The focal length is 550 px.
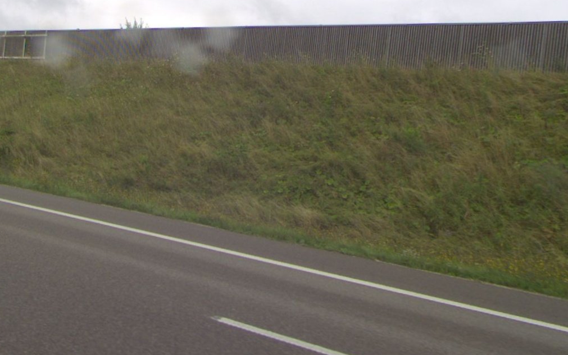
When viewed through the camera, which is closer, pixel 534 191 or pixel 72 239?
pixel 72 239

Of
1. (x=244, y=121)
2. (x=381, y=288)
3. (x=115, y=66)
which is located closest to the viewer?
(x=381, y=288)

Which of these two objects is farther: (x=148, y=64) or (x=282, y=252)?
(x=148, y=64)

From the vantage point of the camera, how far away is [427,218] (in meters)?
16.2

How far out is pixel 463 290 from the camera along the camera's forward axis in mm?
9680

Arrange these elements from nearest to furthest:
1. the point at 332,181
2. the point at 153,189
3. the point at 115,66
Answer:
the point at 332,181 < the point at 153,189 < the point at 115,66

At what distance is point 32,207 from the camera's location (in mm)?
12023

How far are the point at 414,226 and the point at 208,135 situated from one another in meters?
9.67

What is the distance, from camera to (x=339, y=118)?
847 inches

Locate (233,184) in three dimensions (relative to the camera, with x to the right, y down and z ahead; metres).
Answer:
(-1.75, 0.24, 19.23)

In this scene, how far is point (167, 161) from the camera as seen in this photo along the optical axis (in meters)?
20.9

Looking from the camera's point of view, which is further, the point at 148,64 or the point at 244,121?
the point at 148,64

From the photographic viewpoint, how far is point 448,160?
1824cm

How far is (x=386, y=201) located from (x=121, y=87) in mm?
16217

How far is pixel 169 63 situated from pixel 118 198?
12.5 meters

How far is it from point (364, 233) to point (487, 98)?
25.2ft

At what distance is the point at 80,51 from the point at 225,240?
1029 inches

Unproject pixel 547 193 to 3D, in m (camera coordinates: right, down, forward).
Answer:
(7.01, 0.40, 15.96)

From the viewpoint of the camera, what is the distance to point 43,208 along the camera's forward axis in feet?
39.8

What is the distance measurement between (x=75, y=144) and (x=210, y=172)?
742 centimetres

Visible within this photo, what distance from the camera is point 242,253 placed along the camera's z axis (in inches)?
395

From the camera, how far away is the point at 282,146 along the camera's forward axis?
812 inches

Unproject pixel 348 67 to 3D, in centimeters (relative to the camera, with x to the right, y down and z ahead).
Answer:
(267, -456, 2420)
